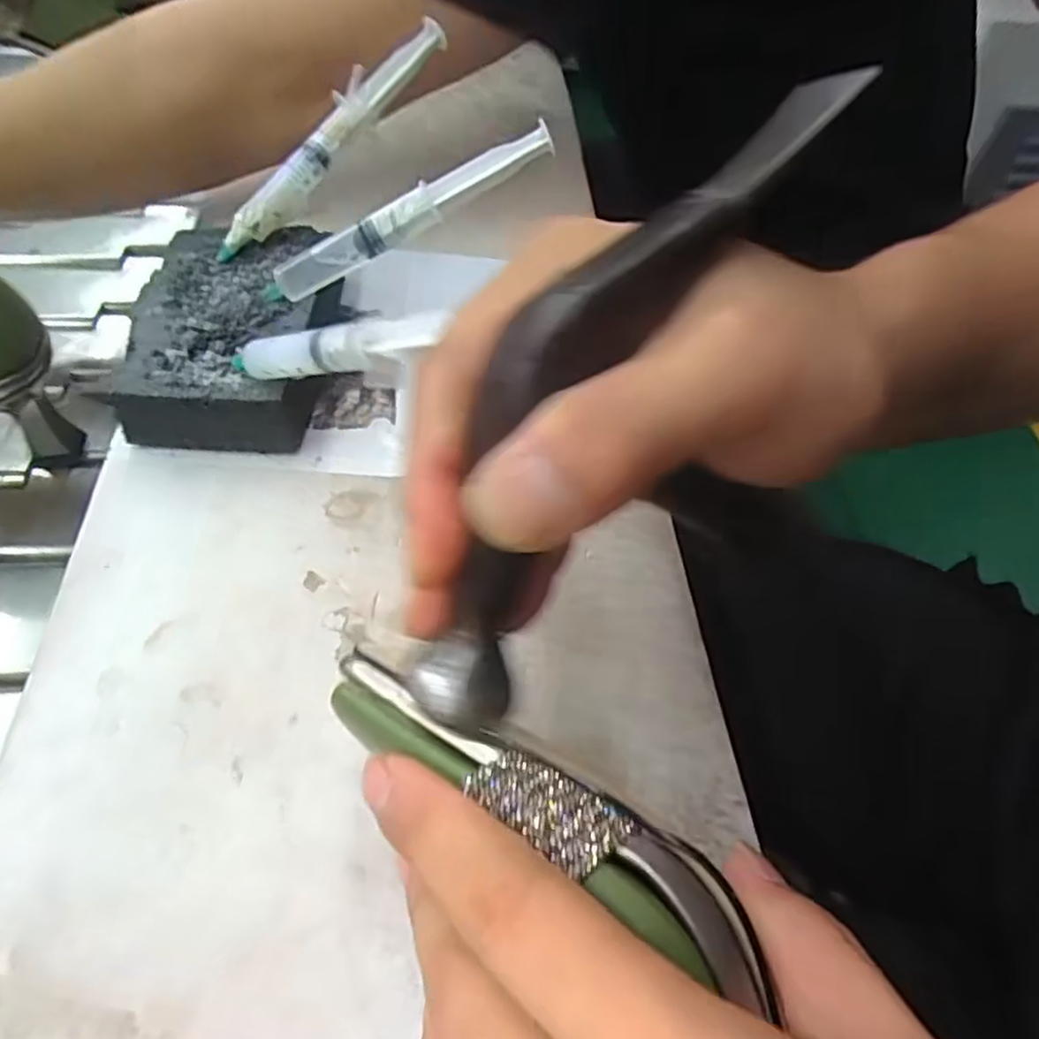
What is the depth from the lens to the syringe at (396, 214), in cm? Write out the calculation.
Edge pixels: (270, 295), (550, 133)
True span across the view ≈ 14.4 cm
Span in the image = √((550 - 270)² + (295 - 133)²) = 323 px
Focal length ≈ 700 px
Depth = focal length × true span / span in the image = 700 × 14.4 / 323 = 31.2 cm
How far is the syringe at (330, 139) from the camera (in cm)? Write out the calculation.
Edge pixels: (434, 20), (220, 262)
True span across the view ≈ 16.3 cm
Span in the image = √((434 - 220)² + (262 - 20)²) = 323 px
Depth = focal length × true span / span in the image = 700 × 16.3 / 323 = 35.3 cm
